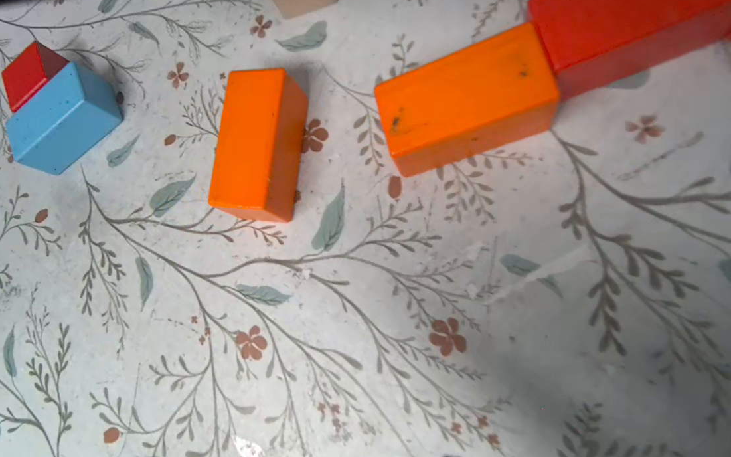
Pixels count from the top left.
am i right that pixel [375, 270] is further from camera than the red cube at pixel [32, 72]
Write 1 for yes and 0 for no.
0
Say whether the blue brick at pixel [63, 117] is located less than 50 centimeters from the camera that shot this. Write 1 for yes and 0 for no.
1
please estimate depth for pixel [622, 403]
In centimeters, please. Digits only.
16.6
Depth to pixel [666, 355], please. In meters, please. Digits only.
0.166
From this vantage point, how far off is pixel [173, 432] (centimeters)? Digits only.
20.5
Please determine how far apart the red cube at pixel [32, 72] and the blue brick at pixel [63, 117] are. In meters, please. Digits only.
0.040
